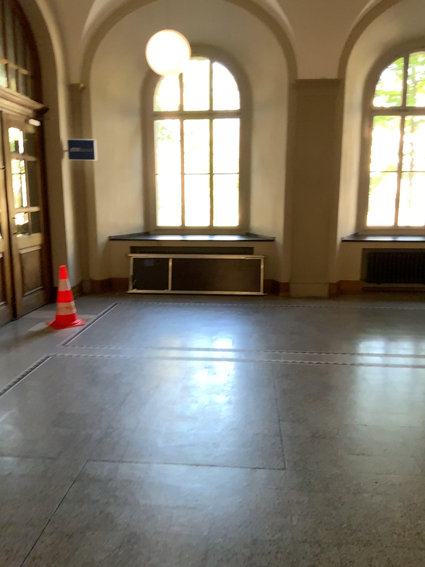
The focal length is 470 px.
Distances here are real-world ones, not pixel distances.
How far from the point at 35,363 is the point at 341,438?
9.41 ft

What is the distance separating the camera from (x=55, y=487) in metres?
2.61

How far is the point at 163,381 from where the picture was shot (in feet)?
13.4

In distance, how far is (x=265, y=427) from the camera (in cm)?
328

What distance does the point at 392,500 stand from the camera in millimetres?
2500

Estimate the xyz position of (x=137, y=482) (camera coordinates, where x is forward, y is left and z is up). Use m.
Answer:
(2.64, 0.42, -1.15)

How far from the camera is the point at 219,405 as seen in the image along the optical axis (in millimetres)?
3615

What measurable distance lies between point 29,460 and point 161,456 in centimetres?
80

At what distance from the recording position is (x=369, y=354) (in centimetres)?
476

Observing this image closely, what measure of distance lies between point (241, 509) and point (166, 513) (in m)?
0.39

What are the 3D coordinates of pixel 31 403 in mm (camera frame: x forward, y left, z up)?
(3637, 1394, -971)

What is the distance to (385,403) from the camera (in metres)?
3.66

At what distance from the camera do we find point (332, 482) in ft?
8.69

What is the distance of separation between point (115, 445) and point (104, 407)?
1.87ft

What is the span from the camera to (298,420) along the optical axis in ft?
11.1

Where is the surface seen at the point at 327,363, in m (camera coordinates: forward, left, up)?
(4.51, -1.11, -0.82)
